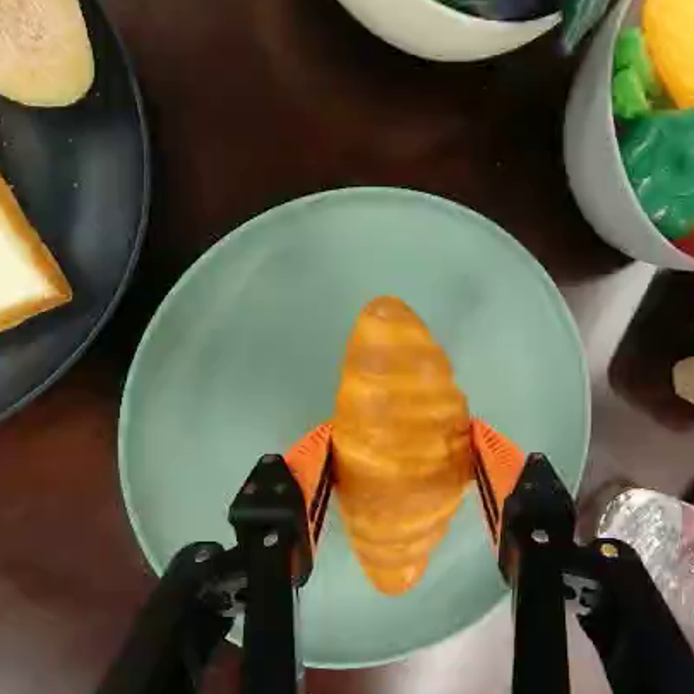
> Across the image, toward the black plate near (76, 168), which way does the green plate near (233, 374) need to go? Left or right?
Left
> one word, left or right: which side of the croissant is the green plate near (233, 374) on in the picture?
Left
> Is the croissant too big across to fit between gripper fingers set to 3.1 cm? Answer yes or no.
Yes
